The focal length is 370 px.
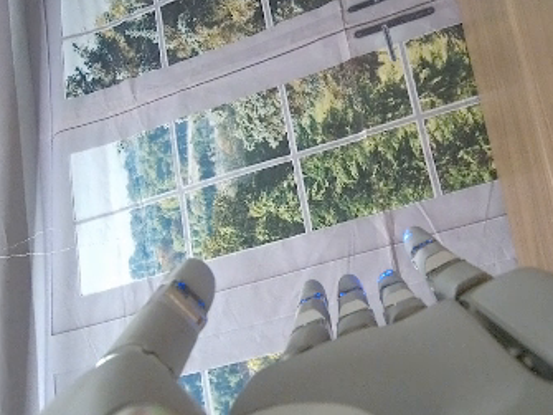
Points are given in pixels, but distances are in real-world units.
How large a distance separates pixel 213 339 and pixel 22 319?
13.19 inches

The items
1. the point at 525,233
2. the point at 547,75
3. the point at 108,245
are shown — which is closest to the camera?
the point at 547,75

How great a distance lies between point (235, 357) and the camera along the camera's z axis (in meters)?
0.550

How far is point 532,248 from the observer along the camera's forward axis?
38.7 centimetres

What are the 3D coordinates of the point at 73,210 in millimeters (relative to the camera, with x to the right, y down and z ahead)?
(-335, 9, 702)

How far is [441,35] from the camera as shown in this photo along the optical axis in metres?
0.544

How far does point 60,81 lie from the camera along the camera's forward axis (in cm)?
77.6

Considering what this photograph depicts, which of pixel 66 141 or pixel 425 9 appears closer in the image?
pixel 425 9

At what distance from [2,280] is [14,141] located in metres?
0.229

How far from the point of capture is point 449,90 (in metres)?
0.525

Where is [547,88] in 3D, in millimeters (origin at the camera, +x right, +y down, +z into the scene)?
(241, -98, 299)

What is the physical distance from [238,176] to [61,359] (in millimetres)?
389

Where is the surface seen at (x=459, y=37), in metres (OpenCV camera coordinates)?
(0.277, -0.235, 0.534)

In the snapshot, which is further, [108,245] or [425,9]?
[108,245]

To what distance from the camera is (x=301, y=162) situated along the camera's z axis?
0.583m

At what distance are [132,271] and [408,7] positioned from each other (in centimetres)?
58.1

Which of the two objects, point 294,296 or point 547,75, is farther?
point 294,296

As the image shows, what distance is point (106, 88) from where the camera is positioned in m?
0.739

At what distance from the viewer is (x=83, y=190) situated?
2.311 ft

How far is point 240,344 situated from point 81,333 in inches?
10.59

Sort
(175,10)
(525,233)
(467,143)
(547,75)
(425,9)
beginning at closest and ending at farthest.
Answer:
(547,75) → (525,233) → (467,143) → (425,9) → (175,10)

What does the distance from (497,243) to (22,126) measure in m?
0.832

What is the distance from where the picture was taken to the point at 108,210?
68.0 cm
